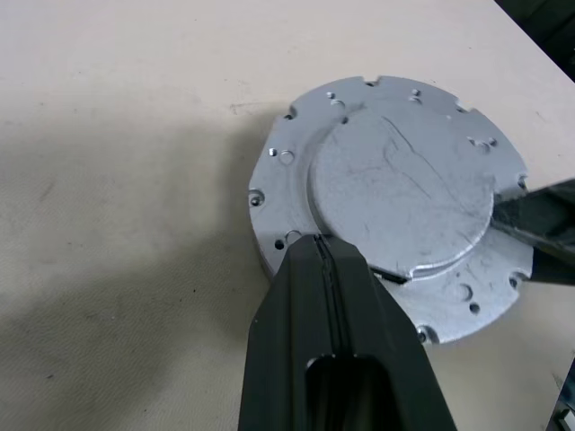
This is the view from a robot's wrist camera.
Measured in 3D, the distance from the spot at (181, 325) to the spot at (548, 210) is 12 centimetres.
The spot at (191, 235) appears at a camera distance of 12 centimetres.
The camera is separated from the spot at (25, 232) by 10 centimetres.
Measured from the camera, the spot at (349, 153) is 11 centimetres away.
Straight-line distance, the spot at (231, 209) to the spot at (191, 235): 2 centimetres.
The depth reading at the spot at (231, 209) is 13 centimetres.
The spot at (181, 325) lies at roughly 11 centimetres from the camera.
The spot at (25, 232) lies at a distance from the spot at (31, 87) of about 5 centimetres.
